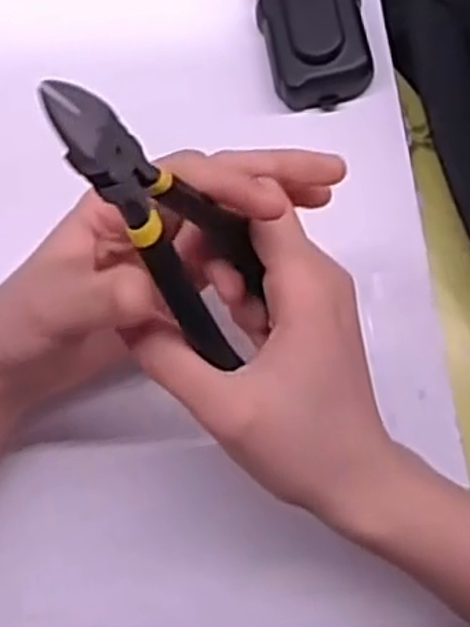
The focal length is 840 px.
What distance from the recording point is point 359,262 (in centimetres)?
41.1

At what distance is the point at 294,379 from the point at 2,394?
116mm

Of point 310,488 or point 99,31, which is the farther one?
point 99,31

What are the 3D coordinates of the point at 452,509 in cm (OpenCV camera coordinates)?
(8.0, 7.1, 34.0)

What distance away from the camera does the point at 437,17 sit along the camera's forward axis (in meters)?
0.409

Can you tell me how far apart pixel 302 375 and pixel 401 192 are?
15.4 cm

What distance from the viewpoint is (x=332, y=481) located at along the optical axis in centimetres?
31.0

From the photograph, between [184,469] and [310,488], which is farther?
[184,469]

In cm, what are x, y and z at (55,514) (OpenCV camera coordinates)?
(-7.8, 8.6, 37.5)

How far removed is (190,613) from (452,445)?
0.135 m

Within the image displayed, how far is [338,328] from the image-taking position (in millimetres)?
309

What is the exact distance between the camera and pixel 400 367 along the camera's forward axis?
40.1 cm

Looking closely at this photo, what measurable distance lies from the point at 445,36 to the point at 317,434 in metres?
0.222

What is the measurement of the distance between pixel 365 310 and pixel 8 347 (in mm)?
176

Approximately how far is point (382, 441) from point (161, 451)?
106 mm

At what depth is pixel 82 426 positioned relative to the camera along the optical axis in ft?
1.236

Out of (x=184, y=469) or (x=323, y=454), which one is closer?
(x=323, y=454)

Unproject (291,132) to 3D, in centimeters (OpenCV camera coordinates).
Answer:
(2.9, -9.3, 43.2)

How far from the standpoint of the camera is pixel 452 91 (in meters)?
0.418

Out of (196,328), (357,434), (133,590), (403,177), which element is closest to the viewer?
(196,328)

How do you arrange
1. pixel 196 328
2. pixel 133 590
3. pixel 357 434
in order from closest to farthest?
1. pixel 196 328
2. pixel 357 434
3. pixel 133 590

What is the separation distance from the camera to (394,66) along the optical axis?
1.405ft

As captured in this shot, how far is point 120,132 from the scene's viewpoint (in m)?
0.237
